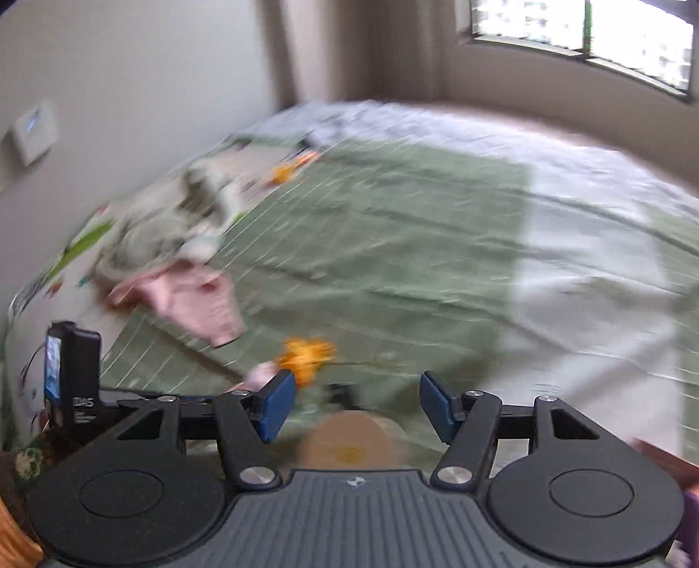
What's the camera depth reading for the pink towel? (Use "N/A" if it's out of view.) 47.3 centimeters
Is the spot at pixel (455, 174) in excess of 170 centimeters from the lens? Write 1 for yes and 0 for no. 0
